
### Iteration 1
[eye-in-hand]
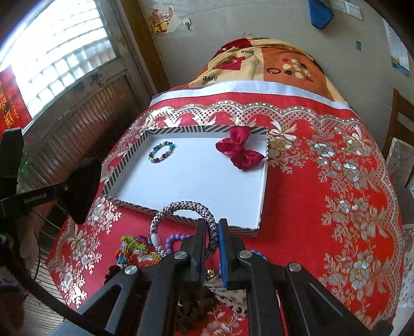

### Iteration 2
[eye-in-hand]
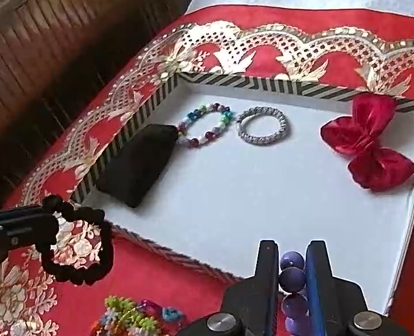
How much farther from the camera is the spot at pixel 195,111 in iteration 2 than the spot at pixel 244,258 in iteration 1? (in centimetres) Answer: 36.8 cm.
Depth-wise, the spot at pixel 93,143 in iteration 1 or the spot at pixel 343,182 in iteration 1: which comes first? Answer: The spot at pixel 343,182 in iteration 1.
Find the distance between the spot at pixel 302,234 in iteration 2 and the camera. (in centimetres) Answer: 29.3 cm.
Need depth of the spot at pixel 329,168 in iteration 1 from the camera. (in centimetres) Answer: 25.3 cm.
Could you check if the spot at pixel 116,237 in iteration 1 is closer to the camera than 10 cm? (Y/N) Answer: N.
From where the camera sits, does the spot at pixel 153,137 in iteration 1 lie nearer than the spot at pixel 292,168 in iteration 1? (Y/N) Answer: N.
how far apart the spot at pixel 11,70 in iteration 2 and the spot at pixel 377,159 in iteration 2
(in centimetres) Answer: 59.8 cm.
